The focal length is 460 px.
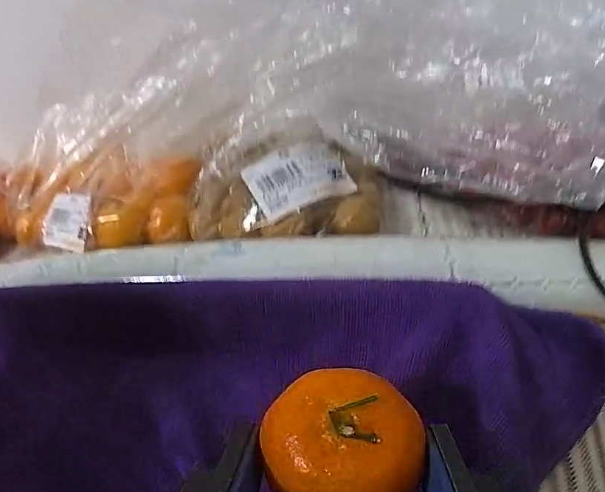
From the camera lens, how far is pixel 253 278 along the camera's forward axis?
18.5 cm

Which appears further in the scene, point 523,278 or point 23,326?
point 23,326

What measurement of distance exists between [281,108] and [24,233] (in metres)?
0.212

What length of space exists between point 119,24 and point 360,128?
8.50 inches

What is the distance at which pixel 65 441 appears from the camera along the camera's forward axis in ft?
0.557

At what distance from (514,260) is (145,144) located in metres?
0.240

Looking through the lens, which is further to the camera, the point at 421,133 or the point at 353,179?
the point at 353,179

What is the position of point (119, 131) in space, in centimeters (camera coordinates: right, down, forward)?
(-13.2, -8.5, 30.4)

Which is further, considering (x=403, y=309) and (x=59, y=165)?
(x=59, y=165)

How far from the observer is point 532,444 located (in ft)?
0.381

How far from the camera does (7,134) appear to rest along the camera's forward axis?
354 mm

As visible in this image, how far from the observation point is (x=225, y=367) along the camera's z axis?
184mm

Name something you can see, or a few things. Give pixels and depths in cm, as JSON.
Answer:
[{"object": "stemmed orange mandarin", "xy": [342, 458], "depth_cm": 9.5}]

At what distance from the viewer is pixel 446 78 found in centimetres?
24.4

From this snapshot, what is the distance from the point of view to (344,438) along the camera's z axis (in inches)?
3.86

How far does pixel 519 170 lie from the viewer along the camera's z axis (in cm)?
18.6

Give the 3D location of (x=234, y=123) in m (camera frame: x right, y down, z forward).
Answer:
(-0.043, -0.079, 0.280)

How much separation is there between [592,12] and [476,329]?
0.209 meters
